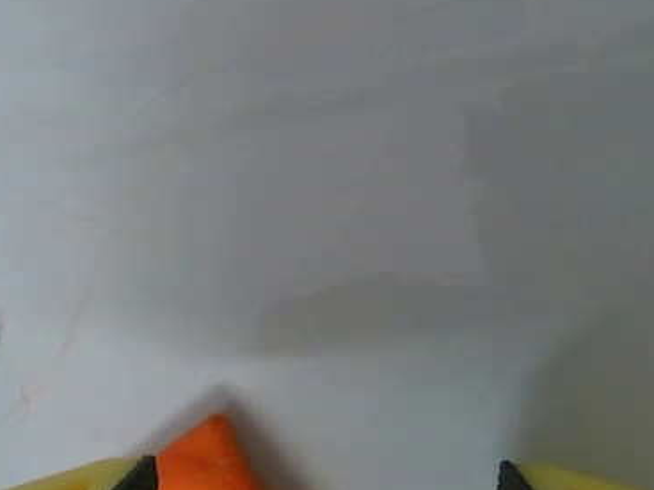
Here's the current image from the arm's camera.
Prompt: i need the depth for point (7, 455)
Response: About 12.5 cm.

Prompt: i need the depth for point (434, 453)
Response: About 10.1 cm.

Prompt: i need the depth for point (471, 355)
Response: About 9.8 cm.

